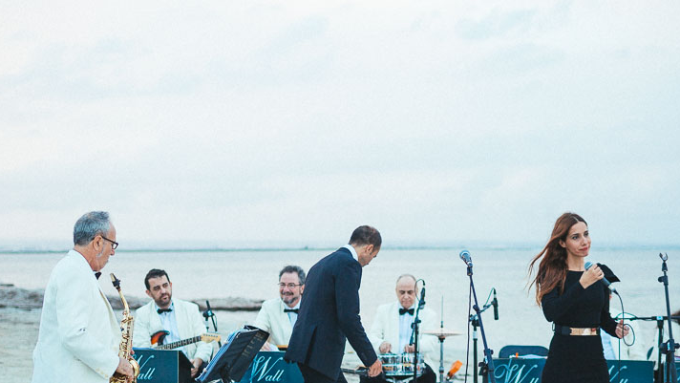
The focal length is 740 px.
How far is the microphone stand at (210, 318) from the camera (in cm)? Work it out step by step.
Opposite edges: (206, 299), (216, 332)
True size: about 32.9 cm
Size in the image = sqrt((216 - 206)^2 + (332 - 299)^2) = 34 px
Distance from the camera = focal length * true size / size in the image = 740 * 32.9 / 34 = 716.1 cm
